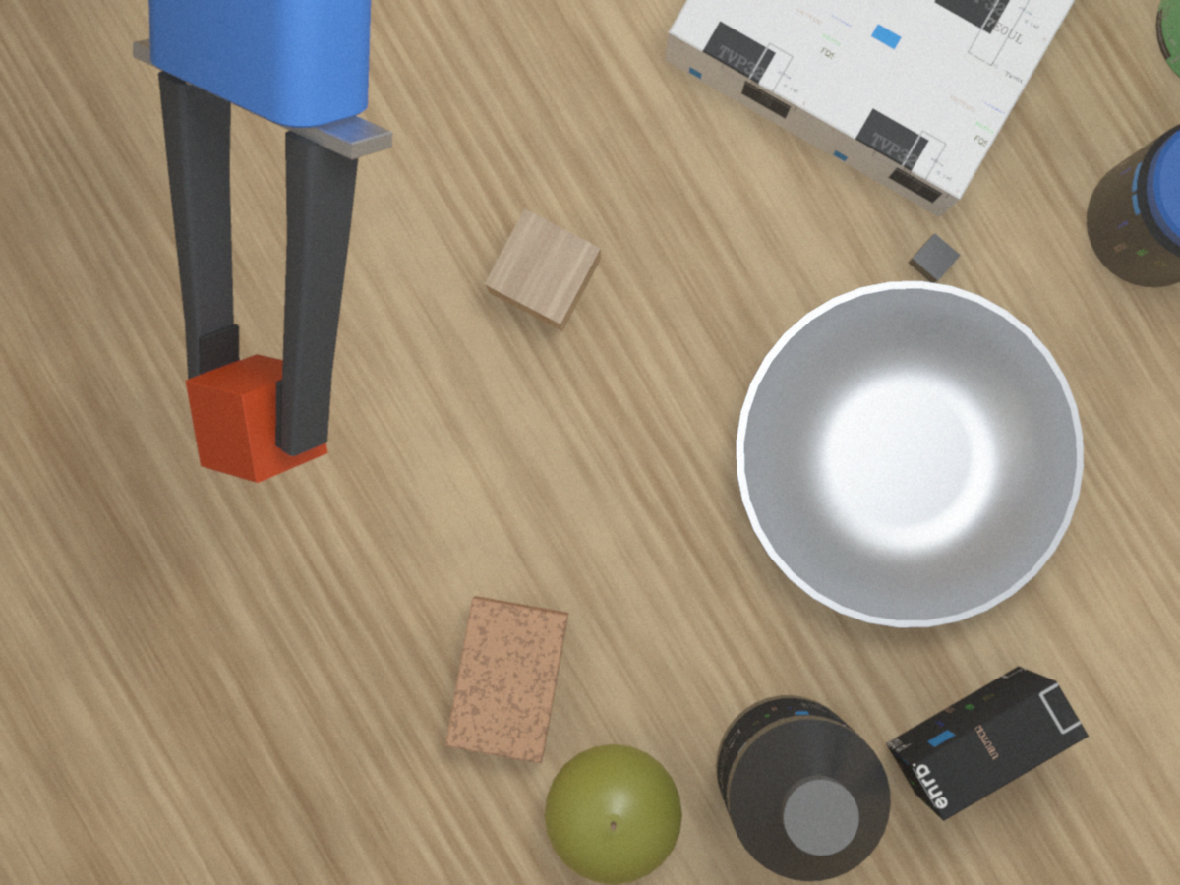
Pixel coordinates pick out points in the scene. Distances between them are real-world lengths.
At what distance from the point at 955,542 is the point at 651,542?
5.67 inches

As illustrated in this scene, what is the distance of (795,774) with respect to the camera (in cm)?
81.6

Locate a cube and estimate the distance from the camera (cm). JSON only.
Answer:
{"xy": [933, 259], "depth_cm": 93.9}

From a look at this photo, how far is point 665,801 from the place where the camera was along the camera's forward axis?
900 millimetres

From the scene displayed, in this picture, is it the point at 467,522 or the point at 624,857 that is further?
the point at 467,522

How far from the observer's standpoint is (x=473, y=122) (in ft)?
3.149

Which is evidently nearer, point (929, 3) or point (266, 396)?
point (266, 396)

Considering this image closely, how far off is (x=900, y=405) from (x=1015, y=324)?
68 millimetres

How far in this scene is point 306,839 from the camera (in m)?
0.950

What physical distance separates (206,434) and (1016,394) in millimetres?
397

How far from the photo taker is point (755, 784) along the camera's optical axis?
829mm

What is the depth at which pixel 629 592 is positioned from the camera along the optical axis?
0.952 m

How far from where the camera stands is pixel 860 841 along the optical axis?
2.713ft

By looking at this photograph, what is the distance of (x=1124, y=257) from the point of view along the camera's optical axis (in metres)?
0.912

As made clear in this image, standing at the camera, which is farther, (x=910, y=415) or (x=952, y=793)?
(x=910, y=415)

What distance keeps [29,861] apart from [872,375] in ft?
1.524

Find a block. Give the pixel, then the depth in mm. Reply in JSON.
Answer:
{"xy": [241, 420], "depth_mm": 720}

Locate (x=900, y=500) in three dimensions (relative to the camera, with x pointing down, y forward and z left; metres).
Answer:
(0.027, 0.948, -0.148)

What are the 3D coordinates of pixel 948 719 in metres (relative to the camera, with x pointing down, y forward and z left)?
(0.128, 0.918, -0.165)
